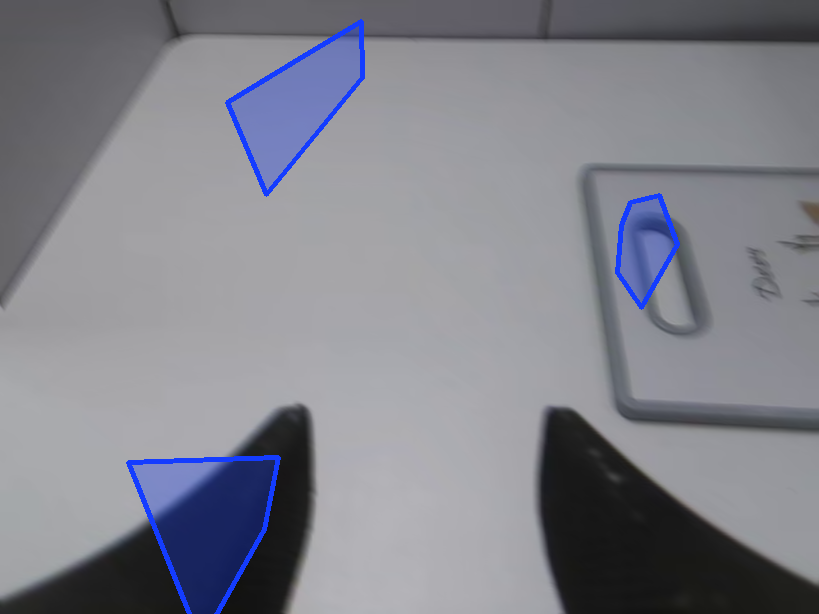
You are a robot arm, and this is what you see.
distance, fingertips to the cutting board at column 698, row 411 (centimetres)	29
